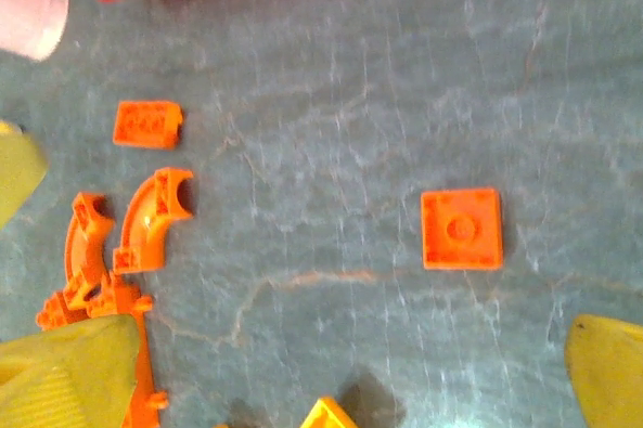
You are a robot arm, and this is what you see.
### Could you tell me how far to the left or right the orange square brick near x=461, y=220 is from the fingers? Reply in plain English.
Seen from the wrist camera, the orange square brick near x=461, y=220 is offset from the fingertips by 4.6 centimetres to the right.

### Measured only along the gripper's pointing direction, how far away from the fingertips is the orange square brick near x=461, y=220? Reply in plain English.
Looking down the gripper's axis, the fingertips are behind the orange square brick near x=461, y=220 by 8.5 centimetres.

